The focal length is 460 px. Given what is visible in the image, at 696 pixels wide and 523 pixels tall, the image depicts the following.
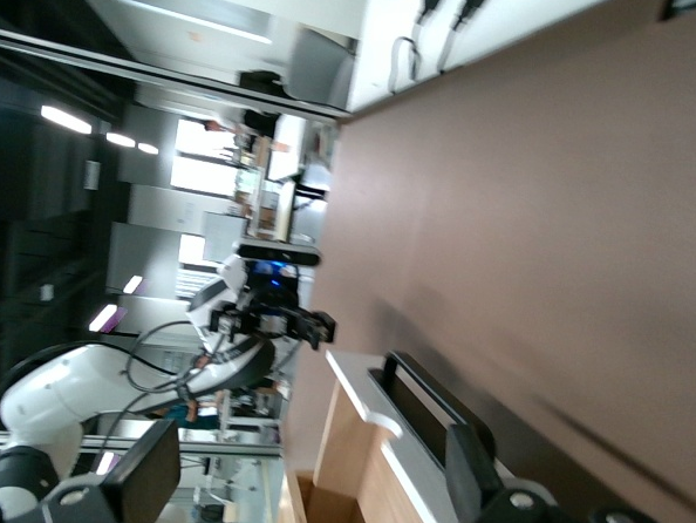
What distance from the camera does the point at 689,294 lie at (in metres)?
0.31

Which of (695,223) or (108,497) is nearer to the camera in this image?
(108,497)

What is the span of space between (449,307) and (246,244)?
0.979 ft

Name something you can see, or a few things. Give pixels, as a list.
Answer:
- handle [431,400]

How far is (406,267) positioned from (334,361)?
35.1 cm

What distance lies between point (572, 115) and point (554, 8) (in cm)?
14.5

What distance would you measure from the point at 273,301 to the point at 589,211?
1.360 feet

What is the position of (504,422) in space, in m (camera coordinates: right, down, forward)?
(0.164, 0.169, 0.472)

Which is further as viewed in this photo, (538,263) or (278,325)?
(278,325)

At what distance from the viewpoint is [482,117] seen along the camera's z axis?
608 mm

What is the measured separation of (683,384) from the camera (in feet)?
0.99

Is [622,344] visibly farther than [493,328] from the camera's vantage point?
No

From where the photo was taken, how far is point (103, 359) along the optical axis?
738 mm

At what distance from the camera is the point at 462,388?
1.830 ft

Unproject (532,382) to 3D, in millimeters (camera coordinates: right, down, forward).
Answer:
(180, 119, 440)

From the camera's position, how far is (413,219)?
78.7 centimetres

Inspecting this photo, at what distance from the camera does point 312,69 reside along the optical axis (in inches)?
83.80

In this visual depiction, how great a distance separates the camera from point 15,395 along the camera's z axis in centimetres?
76.9
